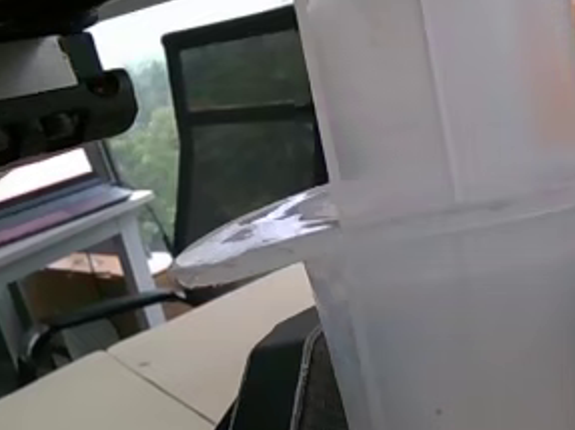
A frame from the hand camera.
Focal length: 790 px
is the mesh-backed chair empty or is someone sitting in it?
the chair is empty.

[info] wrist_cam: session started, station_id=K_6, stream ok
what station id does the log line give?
station id K_6

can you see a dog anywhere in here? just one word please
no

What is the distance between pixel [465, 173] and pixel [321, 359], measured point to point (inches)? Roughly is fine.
1

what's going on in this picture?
a tilted indoor view with a big cloudy see-through plastic object close up on the right, and a black mesh chair, pale tabletops and a window with greenery behind it.

